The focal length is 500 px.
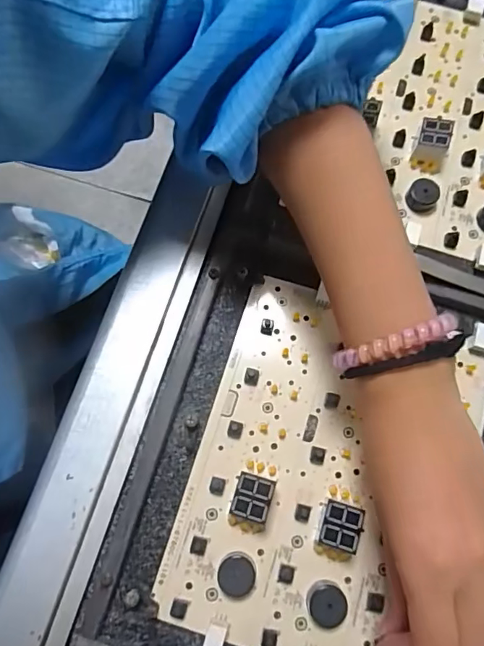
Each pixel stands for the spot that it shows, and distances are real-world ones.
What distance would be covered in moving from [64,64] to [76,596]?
0.900ft

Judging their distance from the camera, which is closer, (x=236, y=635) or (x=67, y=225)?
(x=236, y=635)

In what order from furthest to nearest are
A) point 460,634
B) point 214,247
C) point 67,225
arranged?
point 67,225 → point 214,247 → point 460,634

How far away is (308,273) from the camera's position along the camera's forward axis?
33.6cm

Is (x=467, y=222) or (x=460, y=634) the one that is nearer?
(x=460, y=634)

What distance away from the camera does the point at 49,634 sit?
10.92 inches

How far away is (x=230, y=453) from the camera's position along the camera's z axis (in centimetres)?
31.0

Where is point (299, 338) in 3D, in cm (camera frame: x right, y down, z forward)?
(4.0, 1.1, 32.9)

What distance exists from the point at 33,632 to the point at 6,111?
0.26 metres

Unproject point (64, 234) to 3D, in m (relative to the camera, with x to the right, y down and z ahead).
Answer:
(-0.182, -0.092, 0.526)

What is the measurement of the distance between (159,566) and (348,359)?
0.17m

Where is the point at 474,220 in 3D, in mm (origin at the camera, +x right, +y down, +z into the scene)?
(168, -74, 349)

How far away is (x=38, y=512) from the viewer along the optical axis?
0.29 metres

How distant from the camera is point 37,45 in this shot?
0.20 m

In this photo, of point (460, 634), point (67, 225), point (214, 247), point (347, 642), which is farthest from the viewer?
point (67, 225)

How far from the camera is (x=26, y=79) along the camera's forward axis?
21.2 cm

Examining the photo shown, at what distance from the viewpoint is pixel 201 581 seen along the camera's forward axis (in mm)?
291

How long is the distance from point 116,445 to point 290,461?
10.7cm

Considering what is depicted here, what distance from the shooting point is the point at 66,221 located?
54.9cm

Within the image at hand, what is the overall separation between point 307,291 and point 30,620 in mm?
248

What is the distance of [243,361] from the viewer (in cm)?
32.4

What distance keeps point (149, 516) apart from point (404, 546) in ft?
0.51

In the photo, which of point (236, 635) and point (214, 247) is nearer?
point (236, 635)
